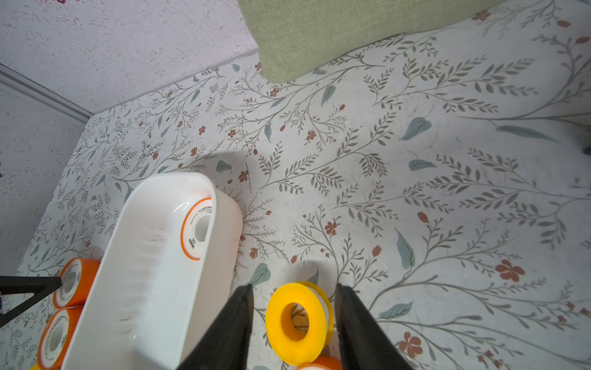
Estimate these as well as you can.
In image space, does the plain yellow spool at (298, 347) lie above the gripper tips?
no
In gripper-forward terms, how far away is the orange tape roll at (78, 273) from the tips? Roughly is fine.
about 18 cm
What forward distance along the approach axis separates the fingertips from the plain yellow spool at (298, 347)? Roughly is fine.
about 4 cm
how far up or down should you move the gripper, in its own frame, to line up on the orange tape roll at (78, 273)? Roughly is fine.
19 cm down
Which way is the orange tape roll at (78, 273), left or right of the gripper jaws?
left
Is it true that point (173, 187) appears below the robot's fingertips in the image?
no
